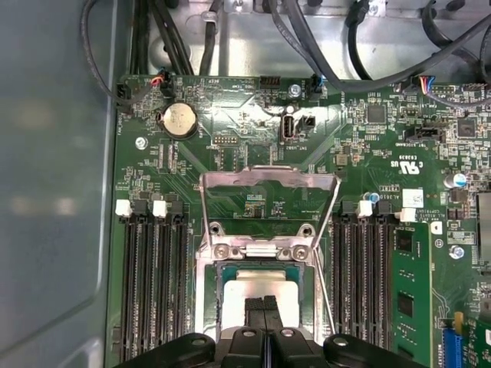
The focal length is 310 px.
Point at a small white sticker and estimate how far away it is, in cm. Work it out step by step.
Location: (413, 197)
Opposite edges: (403, 199), (423, 198)
Span in the image = sqrt((423 - 403)^2 + (199 - 198)^2) = 20 px
Real span: about 1.3 cm
Depth = focal length * real span / span in the image = 310 * 1.3 / 20 = 20.1 cm
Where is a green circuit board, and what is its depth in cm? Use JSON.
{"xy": [393, 145], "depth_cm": 19.0}
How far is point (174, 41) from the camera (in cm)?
20.3
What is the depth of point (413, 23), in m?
0.211
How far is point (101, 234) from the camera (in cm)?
17.5
